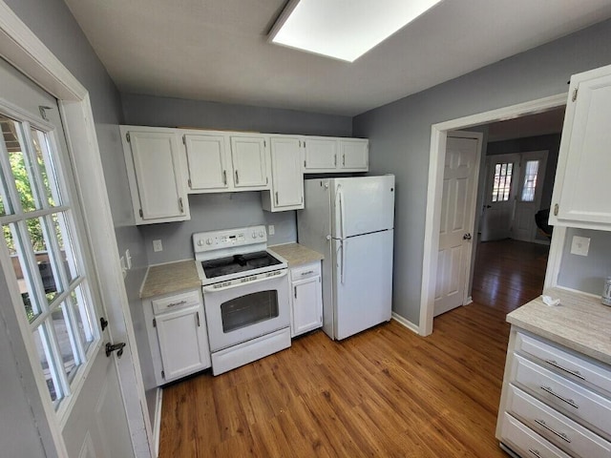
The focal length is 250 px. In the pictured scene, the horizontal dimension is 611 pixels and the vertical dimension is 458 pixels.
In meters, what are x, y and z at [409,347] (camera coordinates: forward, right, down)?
(2.43, 1.01, 1.16)

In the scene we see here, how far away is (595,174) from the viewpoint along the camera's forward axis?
4.03 ft

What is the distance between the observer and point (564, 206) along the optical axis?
1.33 metres

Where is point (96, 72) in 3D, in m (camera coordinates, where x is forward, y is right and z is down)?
(1.40, -1.17, -0.88)

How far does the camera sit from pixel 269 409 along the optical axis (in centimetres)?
183

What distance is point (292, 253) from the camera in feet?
8.66

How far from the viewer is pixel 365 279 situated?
2.53 meters

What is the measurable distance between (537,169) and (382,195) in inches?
218

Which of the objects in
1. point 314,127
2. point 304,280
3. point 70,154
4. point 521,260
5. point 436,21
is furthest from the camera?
point 521,260

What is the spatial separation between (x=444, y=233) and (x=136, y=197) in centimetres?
299

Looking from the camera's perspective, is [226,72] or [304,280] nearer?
[226,72]

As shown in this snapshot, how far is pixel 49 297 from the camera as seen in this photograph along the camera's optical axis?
32.0 inches

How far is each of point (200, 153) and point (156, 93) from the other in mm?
631

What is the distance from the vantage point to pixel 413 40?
4.69 ft

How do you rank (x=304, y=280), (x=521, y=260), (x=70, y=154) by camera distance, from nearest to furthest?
1. (x=70, y=154)
2. (x=304, y=280)
3. (x=521, y=260)

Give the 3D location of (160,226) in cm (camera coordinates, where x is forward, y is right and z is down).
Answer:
(231, -135, -2)

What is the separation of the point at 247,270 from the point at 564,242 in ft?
7.31

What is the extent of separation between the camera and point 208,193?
2.31 m

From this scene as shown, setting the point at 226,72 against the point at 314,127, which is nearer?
the point at 226,72

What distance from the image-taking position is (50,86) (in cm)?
91

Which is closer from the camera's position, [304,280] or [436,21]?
[436,21]

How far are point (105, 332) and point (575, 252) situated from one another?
266 cm

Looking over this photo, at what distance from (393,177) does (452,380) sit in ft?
6.04
